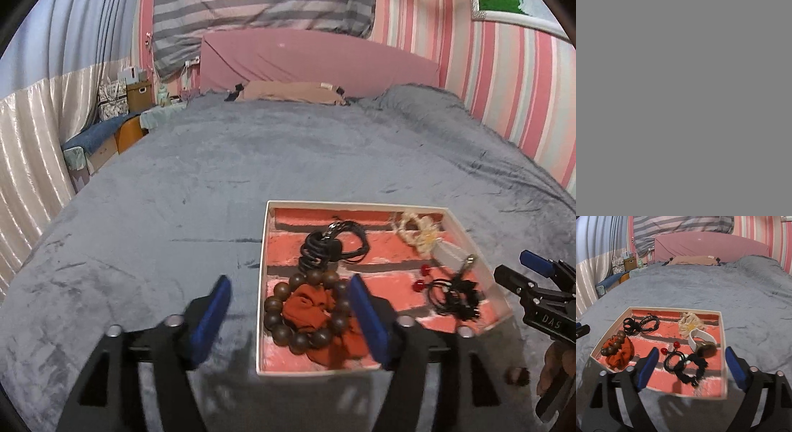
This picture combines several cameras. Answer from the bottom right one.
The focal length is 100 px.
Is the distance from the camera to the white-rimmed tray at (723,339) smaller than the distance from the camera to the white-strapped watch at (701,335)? Yes
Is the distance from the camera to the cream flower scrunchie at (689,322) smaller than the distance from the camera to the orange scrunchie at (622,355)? No
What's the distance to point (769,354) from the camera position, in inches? The depth is 7.6 in.
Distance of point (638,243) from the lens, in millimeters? The depth is 1346 mm.
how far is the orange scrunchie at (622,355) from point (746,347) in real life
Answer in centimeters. Just about 30.7 cm.
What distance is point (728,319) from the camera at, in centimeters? The depth is 31.8 cm.
